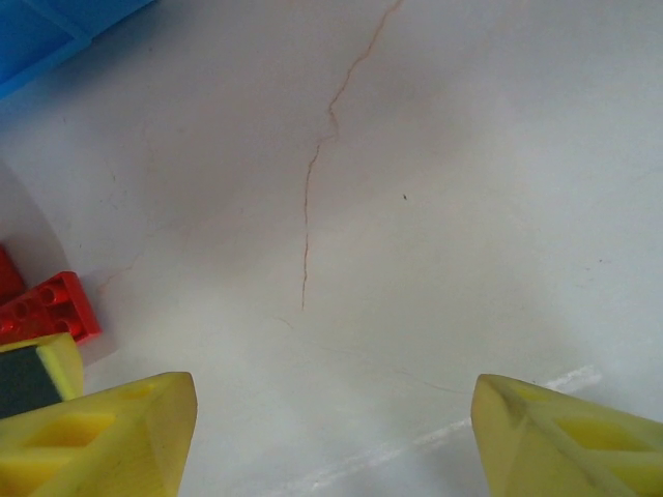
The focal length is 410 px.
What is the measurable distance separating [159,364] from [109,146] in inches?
4.23

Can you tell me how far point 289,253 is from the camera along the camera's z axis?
178 mm

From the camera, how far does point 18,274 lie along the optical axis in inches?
8.12

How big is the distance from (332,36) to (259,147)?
0.056 meters

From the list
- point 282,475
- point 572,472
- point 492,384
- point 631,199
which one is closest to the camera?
point 572,472

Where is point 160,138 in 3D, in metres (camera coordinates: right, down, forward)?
(-0.079, -0.052, 0.189)

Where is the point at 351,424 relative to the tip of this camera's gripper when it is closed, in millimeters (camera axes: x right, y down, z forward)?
(8, 42, 81)

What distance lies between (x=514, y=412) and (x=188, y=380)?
0.223ft

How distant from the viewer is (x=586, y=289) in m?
0.155

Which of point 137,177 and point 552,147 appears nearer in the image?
point 552,147

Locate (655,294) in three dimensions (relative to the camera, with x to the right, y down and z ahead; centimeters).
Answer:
(12.2, 1.7, 15.1)

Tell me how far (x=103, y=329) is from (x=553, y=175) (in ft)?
0.701

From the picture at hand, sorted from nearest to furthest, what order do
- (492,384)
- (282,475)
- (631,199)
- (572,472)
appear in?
(572,472)
(492,384)
(631,199)
(282,475)

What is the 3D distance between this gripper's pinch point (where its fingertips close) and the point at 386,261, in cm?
8.4

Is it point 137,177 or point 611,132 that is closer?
point 611,132

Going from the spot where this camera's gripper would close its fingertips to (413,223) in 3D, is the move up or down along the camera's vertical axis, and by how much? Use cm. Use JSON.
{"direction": "up", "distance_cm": 4.4}

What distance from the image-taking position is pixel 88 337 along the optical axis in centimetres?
18.1

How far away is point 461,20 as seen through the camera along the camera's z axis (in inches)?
6.36

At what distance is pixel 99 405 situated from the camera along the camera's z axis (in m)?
0.074

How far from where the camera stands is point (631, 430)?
0.221 feet

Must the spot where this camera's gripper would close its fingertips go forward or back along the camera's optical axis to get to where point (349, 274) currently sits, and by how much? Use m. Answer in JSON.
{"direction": "forward", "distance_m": 0.080}

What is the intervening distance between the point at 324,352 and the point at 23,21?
0.173 meters

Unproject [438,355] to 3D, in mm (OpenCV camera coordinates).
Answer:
(45, 44, 167)

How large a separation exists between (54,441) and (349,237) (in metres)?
0.124

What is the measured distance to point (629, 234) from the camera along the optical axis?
152 millimetres

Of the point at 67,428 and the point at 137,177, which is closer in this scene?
the point at 67,428

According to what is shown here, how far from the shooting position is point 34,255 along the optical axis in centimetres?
20.5
